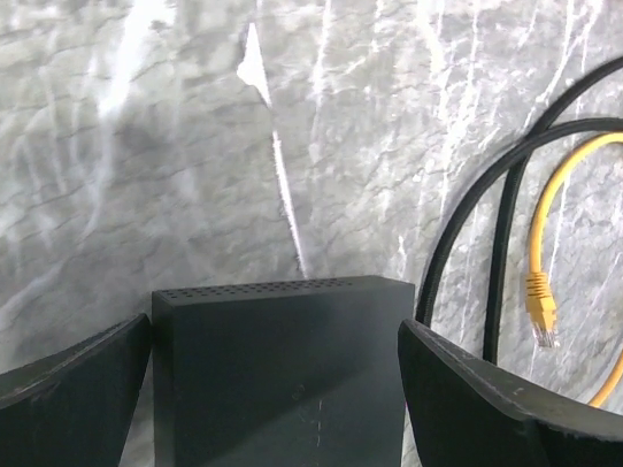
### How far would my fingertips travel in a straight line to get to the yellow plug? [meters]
0.185

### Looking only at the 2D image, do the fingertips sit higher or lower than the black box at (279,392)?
higher

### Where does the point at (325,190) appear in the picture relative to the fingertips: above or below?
above

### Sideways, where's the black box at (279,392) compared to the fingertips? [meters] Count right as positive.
+0.003

